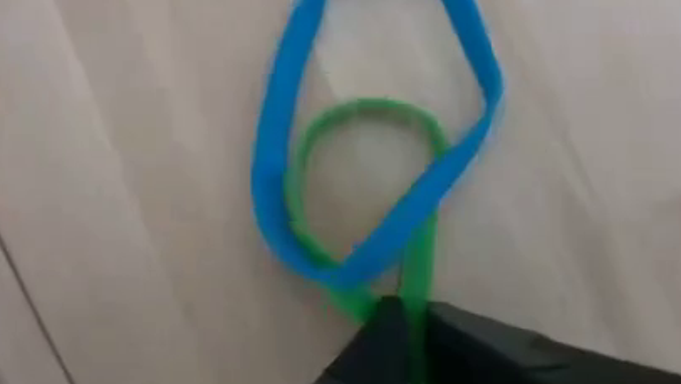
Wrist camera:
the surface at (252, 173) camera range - 9.8 centimetres
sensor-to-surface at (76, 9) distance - 9.7 centimetres
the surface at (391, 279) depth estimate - 10.1 centimetres
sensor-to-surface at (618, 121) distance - 10.6 centimetres
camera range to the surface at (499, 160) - 10.3 centimetres
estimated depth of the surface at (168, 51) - 9.8 centimetres
